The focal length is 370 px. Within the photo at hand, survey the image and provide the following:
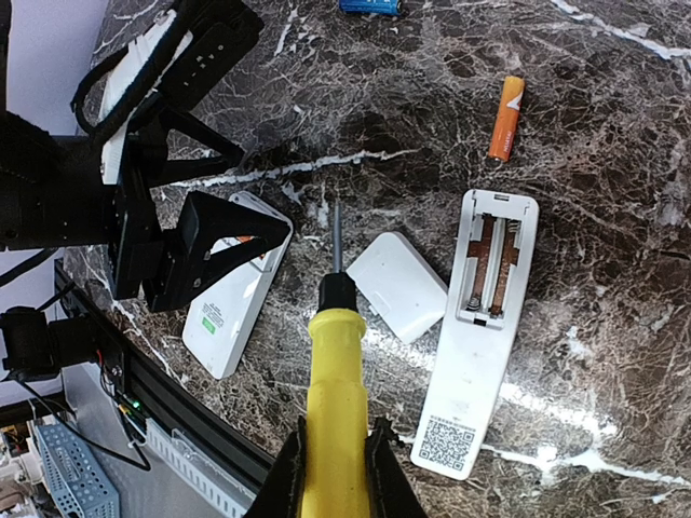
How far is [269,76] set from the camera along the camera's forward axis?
0.240 metres

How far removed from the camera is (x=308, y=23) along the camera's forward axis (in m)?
0.220

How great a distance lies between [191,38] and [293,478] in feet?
0.479

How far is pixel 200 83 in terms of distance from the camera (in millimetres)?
135

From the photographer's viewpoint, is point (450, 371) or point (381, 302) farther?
point (381, 302)

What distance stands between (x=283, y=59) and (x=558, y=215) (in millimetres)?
202

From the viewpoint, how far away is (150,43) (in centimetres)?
12.6

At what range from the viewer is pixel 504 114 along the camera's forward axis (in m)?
0.156

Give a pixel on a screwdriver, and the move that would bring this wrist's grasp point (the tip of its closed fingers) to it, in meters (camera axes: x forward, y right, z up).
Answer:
(333, 368), offset (0.006, -0.001, 0.022)

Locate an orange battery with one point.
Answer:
(506,118)

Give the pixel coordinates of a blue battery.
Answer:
(369, 5)

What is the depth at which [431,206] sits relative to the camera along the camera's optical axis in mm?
189

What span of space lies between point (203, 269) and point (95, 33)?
541mm

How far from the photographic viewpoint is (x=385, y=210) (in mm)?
203

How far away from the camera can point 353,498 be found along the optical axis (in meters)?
0.063

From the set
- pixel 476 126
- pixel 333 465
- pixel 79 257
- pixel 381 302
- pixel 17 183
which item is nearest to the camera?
pixel 333 465

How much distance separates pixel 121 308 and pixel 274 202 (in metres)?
0.266

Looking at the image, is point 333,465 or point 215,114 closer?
point 333,465

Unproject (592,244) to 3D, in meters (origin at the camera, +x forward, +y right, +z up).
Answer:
(0.147, 0.122, 0.007)

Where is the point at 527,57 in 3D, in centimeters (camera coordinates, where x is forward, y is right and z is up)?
(15.3, 9.9, 10.4)
